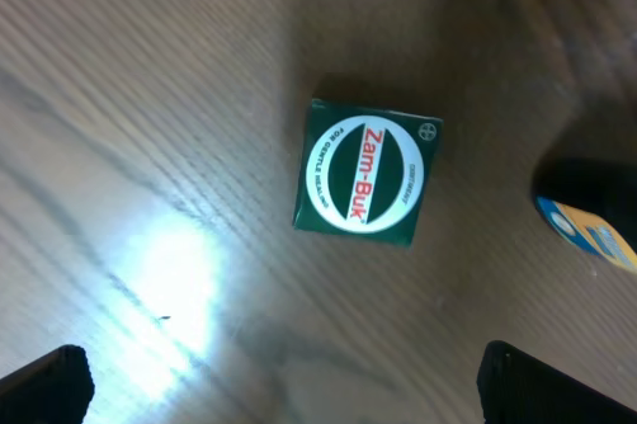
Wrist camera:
Q1. What direction, left or right, puts the gripper in line with the dark bottle?
A1. right

Q2. how much further does the gripper need to advance to be level with the dark bottle
(in cm) Digits only.
A2. 9

